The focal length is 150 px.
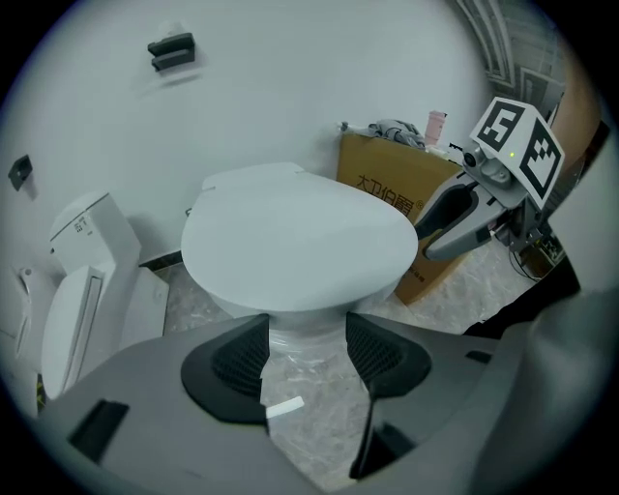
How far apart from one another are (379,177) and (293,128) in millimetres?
489

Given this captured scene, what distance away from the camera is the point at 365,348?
6.9 cm

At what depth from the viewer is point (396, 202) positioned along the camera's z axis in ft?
1.898

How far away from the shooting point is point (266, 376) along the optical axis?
1.445 ft

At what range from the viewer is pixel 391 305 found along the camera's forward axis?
0.670 meters

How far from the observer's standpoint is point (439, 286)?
2.437ft

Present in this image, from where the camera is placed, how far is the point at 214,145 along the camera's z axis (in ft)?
1.688

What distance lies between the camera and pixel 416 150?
41.3 centimetres

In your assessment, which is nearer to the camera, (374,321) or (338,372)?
(374,321)

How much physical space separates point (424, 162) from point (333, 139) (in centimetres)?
53.2

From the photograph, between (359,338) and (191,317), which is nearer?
(359,338)

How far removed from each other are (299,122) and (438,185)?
679 millimetres

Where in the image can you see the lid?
(299, 237)

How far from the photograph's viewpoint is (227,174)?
51.0 centimetres

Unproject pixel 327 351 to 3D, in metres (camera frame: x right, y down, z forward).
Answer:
(0.079, 0.439, 0.521)

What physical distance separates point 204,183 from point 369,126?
2.834 feet

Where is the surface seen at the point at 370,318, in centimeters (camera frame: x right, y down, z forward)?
(3.7, 4.4, 7.8)
